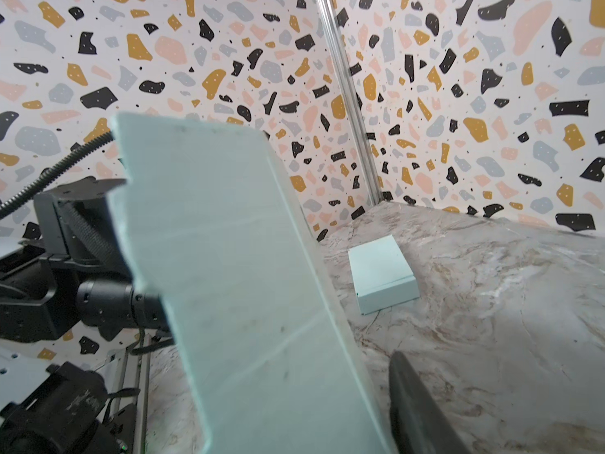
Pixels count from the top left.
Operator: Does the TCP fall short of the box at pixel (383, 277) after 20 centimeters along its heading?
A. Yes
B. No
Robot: A. Yes
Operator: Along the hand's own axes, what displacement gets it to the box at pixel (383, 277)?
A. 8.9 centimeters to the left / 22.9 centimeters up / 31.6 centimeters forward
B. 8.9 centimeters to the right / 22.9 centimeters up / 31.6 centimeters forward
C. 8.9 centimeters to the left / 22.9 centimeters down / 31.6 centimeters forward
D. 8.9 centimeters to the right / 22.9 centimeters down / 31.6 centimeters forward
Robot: D. 8.9 centimeters to the right / 22.9 centimeters down / 31.6 centimeters forward
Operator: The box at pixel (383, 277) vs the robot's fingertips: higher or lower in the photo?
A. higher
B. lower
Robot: A. higher
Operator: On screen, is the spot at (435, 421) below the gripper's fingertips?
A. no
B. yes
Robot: B. yes
